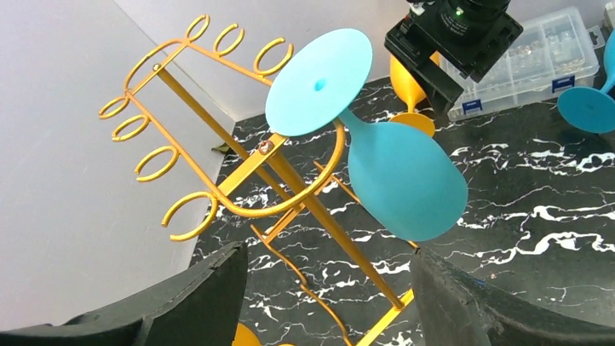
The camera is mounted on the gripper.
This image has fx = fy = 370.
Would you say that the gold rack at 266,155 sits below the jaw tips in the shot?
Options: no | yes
no

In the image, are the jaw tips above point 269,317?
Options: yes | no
yes

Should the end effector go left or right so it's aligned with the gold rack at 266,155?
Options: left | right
left

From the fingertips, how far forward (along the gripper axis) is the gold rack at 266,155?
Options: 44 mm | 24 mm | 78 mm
78 mm

